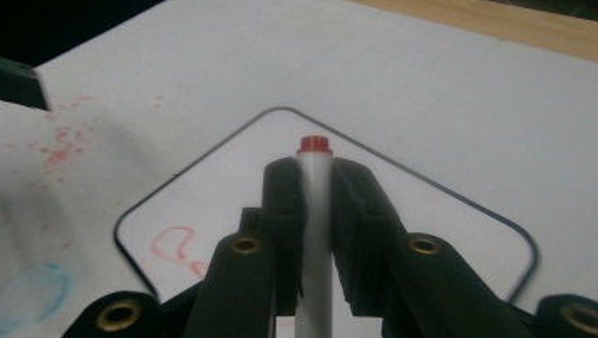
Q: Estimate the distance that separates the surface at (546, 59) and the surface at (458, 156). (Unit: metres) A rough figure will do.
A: Close to 0.13 metres.
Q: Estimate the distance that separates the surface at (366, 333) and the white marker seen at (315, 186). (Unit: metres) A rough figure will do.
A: Close to 0.10 metres.
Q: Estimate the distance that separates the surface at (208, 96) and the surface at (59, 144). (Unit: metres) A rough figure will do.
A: Close to 0.13 metres.
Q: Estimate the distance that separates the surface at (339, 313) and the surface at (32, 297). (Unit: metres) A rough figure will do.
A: Close to 0.18 metres.
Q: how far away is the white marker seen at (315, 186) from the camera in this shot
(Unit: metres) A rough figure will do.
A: It's 0.10 metres away.
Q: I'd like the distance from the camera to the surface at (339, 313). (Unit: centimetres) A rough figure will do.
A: Depth: 18 centimetres.
